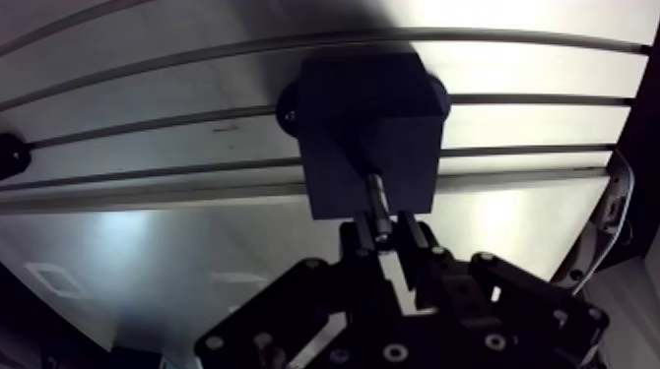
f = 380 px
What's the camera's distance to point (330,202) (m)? Its depth is about 0.220 meters.
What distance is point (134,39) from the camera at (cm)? About 21.5 centimeters.
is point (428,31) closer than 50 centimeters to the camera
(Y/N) Y
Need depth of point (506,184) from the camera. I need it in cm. Approximately 29.8 centimeters.
